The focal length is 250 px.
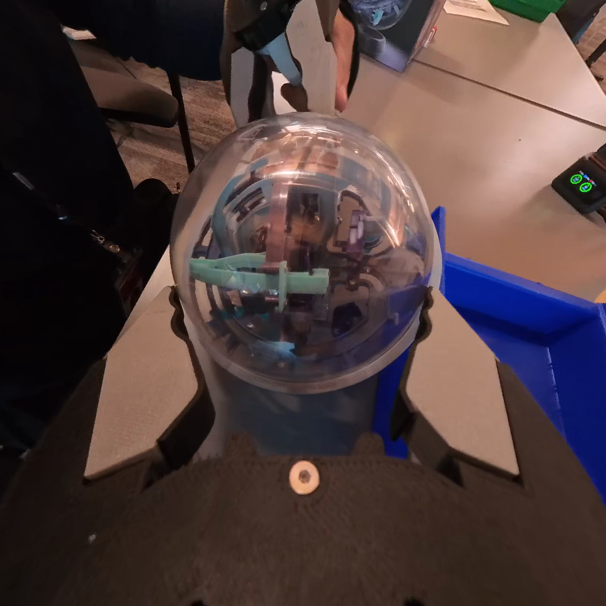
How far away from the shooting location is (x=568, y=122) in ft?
1.74

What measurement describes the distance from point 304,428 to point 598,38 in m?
5.24

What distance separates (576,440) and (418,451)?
0.922 feet

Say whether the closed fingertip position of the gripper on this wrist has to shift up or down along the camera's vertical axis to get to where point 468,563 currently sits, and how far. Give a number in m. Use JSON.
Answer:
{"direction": "down", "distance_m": 0.055}

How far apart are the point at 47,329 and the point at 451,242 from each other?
1.574ft

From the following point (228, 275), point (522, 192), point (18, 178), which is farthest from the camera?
point (522, 192)

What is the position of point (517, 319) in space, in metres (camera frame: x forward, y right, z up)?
(0.275, 0.233, -0.018)

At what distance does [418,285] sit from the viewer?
0.383 ft

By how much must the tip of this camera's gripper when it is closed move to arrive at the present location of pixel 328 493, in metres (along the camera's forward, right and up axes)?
(-0.105, 0.005, -0.050)

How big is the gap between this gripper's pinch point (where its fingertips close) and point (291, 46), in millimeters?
169

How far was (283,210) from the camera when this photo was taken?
0.349 ft

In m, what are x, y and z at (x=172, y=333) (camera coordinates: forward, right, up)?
(0.092, -0.047, -0.011)

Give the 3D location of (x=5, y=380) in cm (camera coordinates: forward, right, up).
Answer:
(27.5, -32.2, -8.4)

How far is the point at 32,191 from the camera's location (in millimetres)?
225

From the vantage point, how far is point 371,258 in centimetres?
11.1

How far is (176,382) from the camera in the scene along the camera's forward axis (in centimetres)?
7.3

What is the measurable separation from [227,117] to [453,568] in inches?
74.87

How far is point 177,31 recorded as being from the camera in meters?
0.30

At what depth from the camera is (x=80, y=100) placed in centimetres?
25.9

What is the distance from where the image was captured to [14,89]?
203mm

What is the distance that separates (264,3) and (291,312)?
9.35 inches

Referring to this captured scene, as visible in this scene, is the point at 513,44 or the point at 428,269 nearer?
the point at 428,269

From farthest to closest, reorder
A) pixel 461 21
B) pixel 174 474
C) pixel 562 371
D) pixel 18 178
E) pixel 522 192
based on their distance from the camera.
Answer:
pixel 461 21 > pixel 522 192 > pixel 562 371 > pixel 18 178 > pixel 174 474

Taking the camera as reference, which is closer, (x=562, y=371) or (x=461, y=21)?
(x=562, y=371)

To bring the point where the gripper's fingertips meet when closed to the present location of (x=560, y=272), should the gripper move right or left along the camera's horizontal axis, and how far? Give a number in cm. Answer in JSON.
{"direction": "right", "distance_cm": 33.9}

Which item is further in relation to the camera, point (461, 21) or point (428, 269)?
point (461, 21)

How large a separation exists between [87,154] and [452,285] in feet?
1.34
